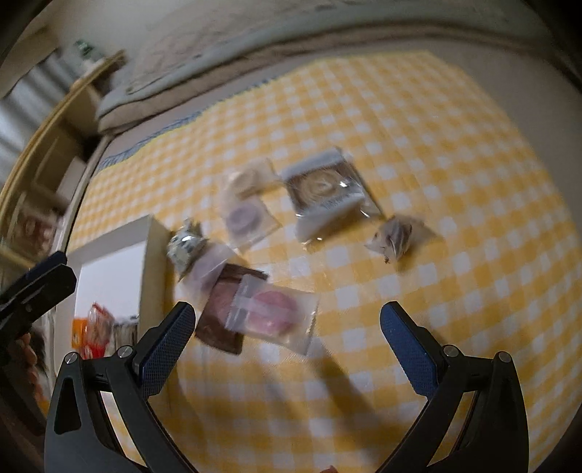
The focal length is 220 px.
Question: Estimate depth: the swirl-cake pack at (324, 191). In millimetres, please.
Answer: Around 206 millimetres.

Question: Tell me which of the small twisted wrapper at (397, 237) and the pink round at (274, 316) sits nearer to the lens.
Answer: Closer: the small twisted wrapper

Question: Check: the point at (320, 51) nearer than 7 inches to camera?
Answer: No.

